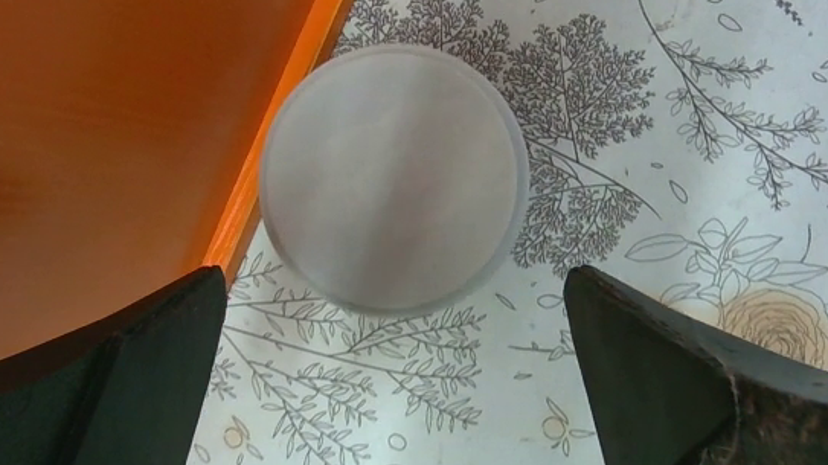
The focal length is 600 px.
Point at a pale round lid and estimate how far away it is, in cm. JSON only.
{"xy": [395, 163], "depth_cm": 14.0}
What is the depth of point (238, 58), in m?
0.181
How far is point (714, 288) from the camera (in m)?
0.199
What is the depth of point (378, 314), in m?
0.142
